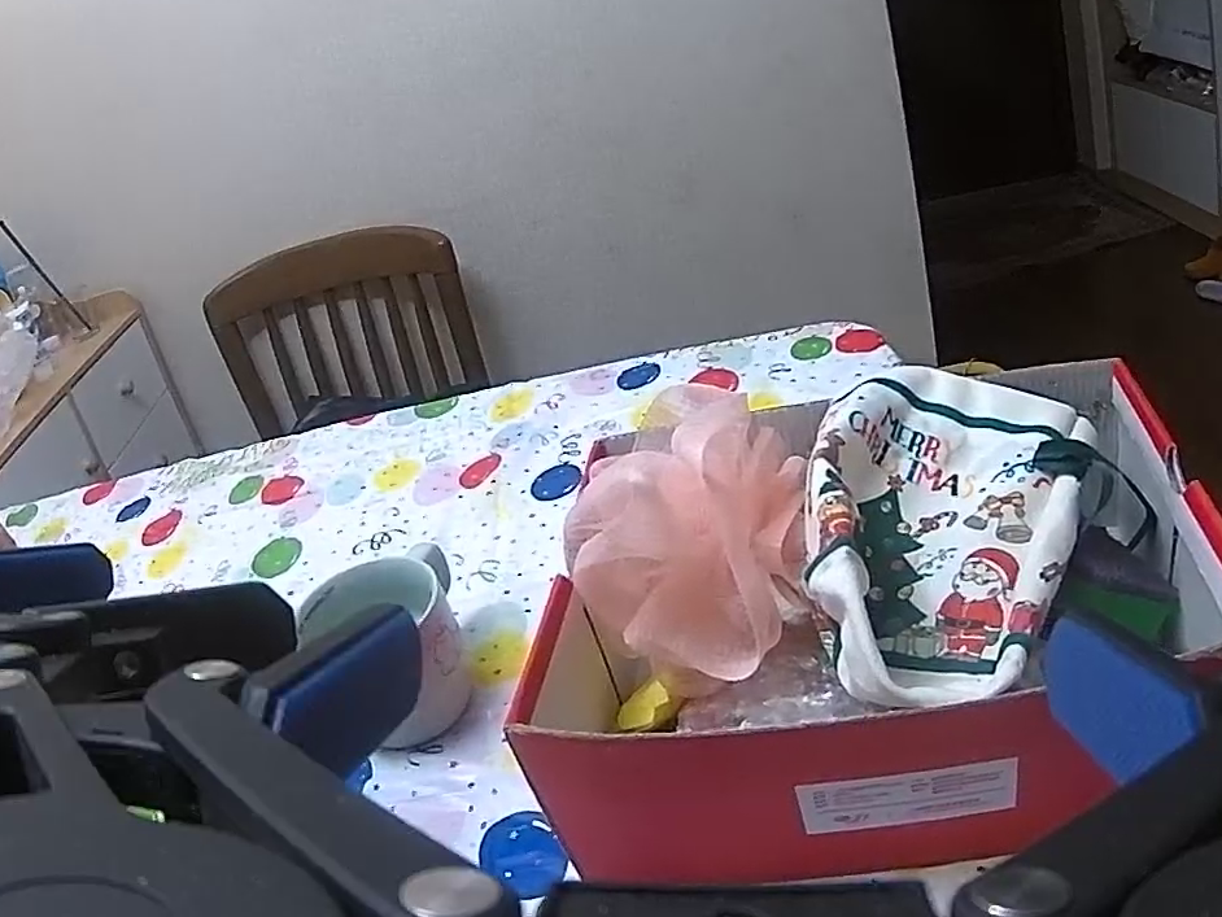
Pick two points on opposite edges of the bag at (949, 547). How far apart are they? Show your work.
Real span ≈ 9.3 cm
Endpoints: (806, 506), (1057, 579)
Span in pixels = √((1057 − 806)² + (579 − 506)²) = 261 px
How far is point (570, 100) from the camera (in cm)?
133.0
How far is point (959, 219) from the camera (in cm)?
291.4
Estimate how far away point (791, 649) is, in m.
0.364
